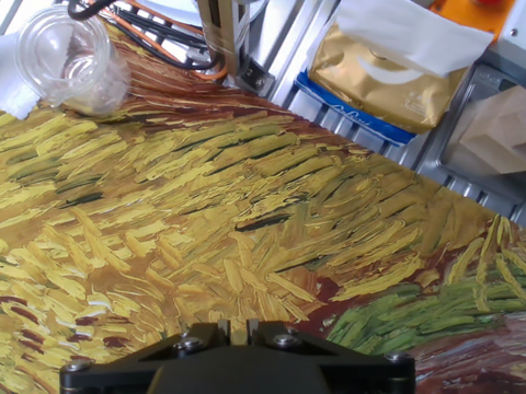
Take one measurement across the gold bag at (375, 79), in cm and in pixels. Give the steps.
Real span: about 13.4 cm
Endpoints: (314, 59), (448, 104)
Span in pixels = sqrt((448 - 314)^2 + (104 - 59)^2) = 141 px
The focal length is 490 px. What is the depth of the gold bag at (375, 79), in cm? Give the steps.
Depth = focal length * real span / span in pixels = 490 * 13.4 / 141 = 46.6 cm
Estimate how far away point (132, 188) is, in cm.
54.5
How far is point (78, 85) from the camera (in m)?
0.441
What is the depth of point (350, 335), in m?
0.543
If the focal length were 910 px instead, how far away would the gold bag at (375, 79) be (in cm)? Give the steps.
Depth = focal length * real span / span in pixels = 910 * 13.4 / 141 = 86.5 cm
